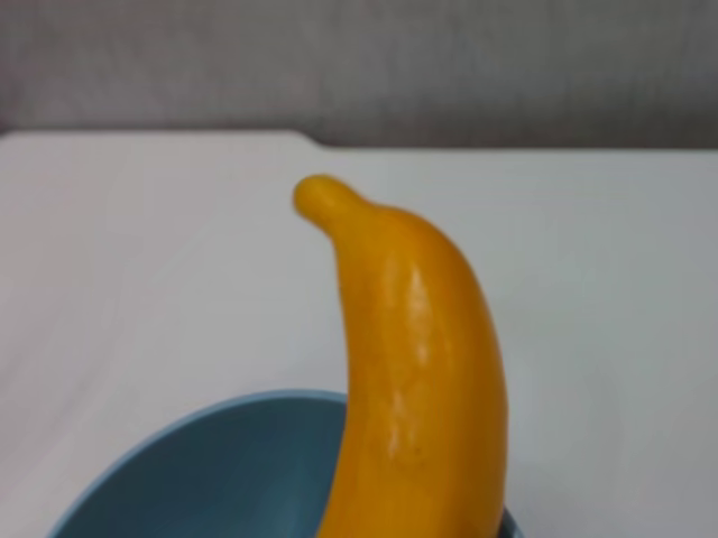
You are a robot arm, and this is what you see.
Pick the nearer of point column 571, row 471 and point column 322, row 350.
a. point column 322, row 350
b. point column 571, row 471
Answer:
b. point column 571, row 471
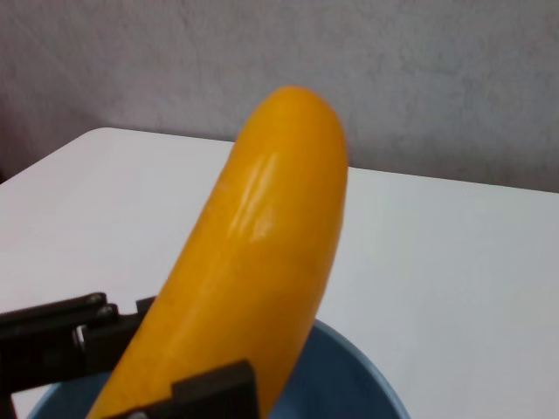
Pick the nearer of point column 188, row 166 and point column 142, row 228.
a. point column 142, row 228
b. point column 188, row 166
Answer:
a. point column 142, row 228
